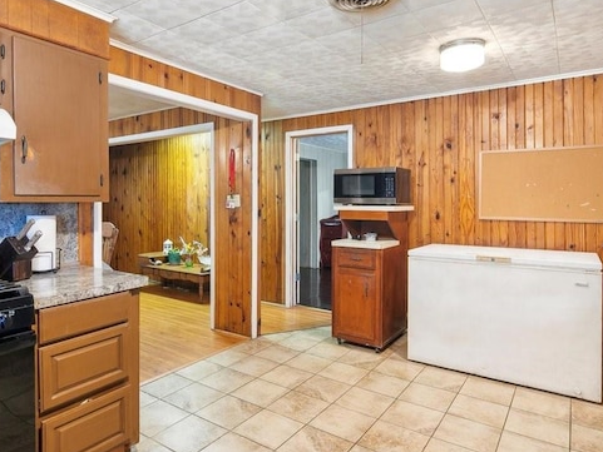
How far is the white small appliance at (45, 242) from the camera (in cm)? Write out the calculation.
Endpoints: (40, 214), (45, 271)
Real size ≈ 29.6 cm
Size in pixels = sqrt((45 - 40)^2 + (271 - 214)^2) = 57 px
Focal length ≈ 420 px
Depth = focal length * real size / size in pixels = 420 * 29.6 / 57 = 218.1 cm
